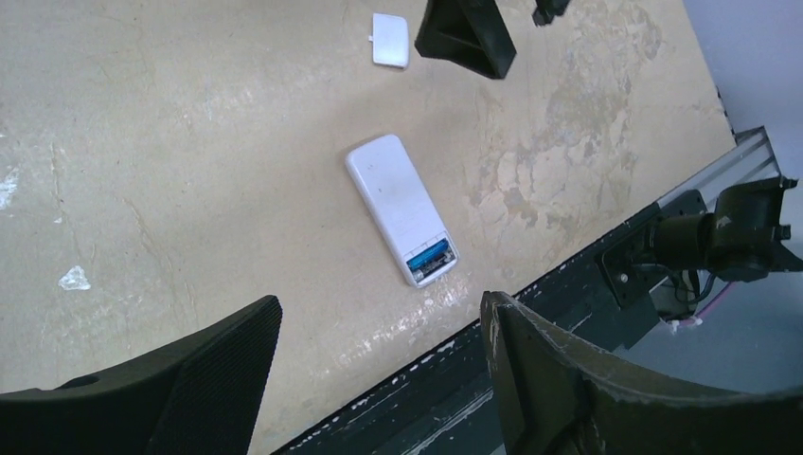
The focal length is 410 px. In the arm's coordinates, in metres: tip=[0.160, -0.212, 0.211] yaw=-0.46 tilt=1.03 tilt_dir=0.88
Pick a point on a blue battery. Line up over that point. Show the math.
Blue battery: pixel (428, 256)
Where the gripper would land: (307, 293)
Gap right in the picture ≈ 0.104 m
Gap up in the picture ≈ 0.034 m
Picture right, in the arm's axes = (cos(yaw), sin(yaw)) = (cos(-0.46), sin(-0.46)) = (0.896, -0.444)
Picture up, in the arm's axes = (-sin(yaw), cos(yaw)) = (0.444, 0.896)
Move = gap right × picture right + gap up × picture up = 0.104 × (0.896, -0.444) + 0.034 × (0.444, 0.896) = (0.108, -0.016) m
Goal = tip + move = (0.160, -0.212) + (0.108, -0.016) = (0.268, -0.228) m
Distance to move = √(0.108² + (-0.016)²) = 0.109 m
Lined up before the move (within 0.02 m)? 0.109 ≥ 0.02, so no
